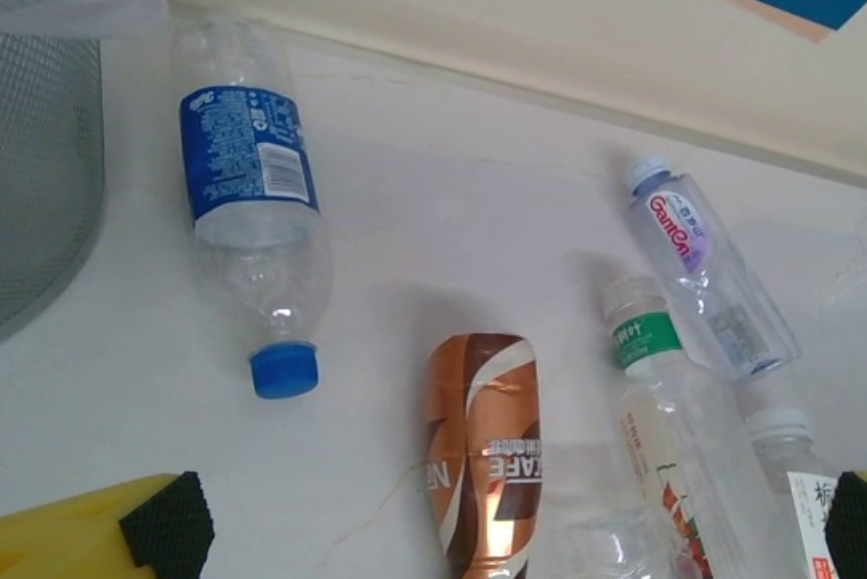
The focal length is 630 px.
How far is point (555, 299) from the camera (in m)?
0.430
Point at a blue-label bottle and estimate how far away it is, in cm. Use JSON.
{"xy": [247, 207], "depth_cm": 31.6}
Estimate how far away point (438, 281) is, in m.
0.400
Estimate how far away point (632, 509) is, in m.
0.357
